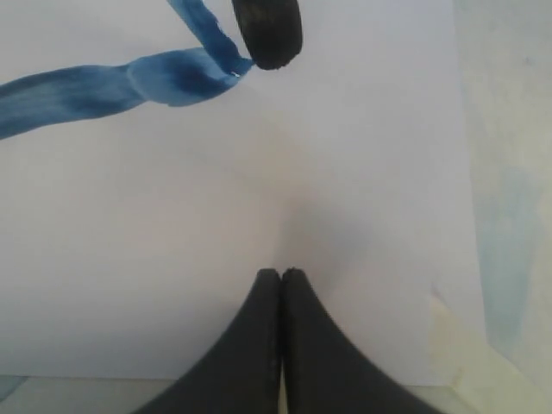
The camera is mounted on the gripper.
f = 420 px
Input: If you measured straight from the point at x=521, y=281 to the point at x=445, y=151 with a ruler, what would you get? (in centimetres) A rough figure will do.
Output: 5 cm
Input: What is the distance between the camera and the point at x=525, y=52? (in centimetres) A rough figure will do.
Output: 20 cm
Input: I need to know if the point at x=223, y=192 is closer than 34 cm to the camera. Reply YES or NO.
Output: YES
